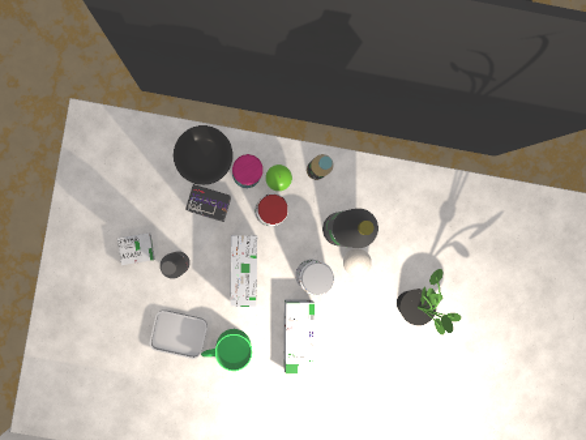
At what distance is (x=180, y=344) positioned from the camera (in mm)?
1474

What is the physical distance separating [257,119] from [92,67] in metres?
0.720

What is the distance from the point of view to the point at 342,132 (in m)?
2.488

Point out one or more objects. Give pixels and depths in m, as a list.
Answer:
- bottle [351, 229]: 1.253 m
- box [136, 248]: 1.444 m
- jar [272, 209]: 1.378 m

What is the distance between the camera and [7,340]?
2.326m

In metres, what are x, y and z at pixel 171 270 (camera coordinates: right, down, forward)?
(-0.264, 0.110, 1.252)

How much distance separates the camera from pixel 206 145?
149.2 centimetres

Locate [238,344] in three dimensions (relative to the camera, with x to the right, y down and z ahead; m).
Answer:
(-0.141, 0.318, 1.488)

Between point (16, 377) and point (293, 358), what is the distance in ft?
4.843

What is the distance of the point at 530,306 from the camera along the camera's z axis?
61.90 inches

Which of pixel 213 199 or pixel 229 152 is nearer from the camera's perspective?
pixel 213 199

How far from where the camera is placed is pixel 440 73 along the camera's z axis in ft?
5.260

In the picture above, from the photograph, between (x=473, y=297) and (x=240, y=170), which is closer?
(x=240, y=170)

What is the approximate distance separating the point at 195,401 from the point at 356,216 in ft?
2.129

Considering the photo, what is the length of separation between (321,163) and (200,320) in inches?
19.57

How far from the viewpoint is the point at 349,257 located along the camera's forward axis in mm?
1468

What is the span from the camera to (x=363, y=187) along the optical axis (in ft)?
5.036
